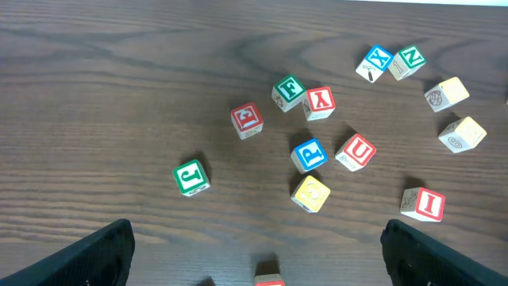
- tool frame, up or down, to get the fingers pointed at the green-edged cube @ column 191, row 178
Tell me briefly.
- It's down.
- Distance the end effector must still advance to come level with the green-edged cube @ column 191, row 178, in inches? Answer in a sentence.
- Ignoring sideways offset, the green-edged cube @ column 191, row 178 is ahead of the fingertips along the approach axis by 6.6 in.
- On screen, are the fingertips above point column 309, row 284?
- Yes.
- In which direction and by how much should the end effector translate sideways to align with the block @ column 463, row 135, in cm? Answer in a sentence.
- The left/right gap between the gripper fingers and the block @ column 463, row 135 measures 25.1 cm to the right.
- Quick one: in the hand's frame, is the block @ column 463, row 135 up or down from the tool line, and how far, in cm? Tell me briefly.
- It's 5.5 cm down.
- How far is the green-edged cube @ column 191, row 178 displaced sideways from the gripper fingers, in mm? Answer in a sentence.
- Compared with the fingertips, the green-edged cube @ column 191, row 178 sits off to the side by 70 mm to the left.
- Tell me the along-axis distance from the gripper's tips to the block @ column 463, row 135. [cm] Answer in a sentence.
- Depth-wise, along the approach, the block @ column 463, row 135 lies in front of the fingers by 21.1 cm.
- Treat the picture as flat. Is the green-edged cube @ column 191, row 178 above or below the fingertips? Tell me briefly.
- The green-edged cube @ column 191, row 178 appears above the fingertips in the picture.
